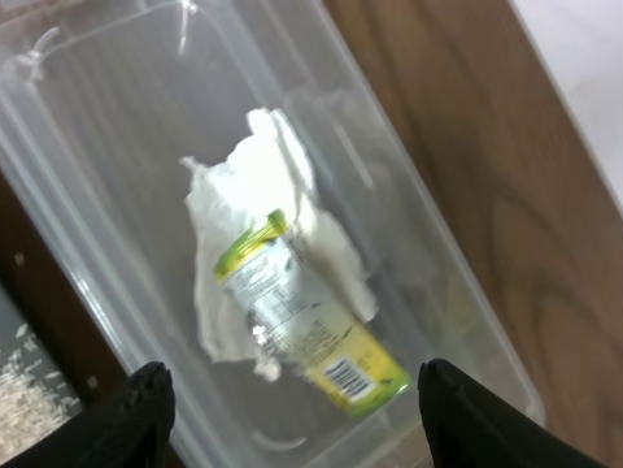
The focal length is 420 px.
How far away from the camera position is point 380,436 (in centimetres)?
26.8

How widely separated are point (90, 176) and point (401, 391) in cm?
23.2

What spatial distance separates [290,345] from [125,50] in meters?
0.197

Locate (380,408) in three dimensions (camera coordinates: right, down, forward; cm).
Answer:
(4.4, 11.1, 27.0)

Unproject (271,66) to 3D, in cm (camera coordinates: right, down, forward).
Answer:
(-2.6, -10.8, 27.3)

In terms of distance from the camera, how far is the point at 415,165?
300 mm

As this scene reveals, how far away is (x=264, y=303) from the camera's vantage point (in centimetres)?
21.9

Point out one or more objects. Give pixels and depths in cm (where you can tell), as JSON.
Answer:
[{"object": "crumpled white paper scrap", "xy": [244, 209], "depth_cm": 23.0}, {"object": "yellow-green snack wrapper", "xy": [303, 330], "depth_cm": 22.3}, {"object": "clear tub", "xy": [44, 156]}]

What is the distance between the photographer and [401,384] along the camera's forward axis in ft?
0.838

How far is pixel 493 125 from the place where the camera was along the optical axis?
0.323 metres

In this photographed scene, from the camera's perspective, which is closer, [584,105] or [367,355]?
[367,355]

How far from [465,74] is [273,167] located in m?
0.181

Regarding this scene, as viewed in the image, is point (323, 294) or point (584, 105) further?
point (584, 105)

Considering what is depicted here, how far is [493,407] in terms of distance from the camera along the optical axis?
6.9 centimetres

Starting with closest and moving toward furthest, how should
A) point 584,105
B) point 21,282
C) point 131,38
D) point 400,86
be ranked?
point 21,282
point 131,38
point 400,86
point 584,105

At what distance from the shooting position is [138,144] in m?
0.244

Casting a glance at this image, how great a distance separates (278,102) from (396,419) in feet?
0.715

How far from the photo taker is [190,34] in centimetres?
25.8
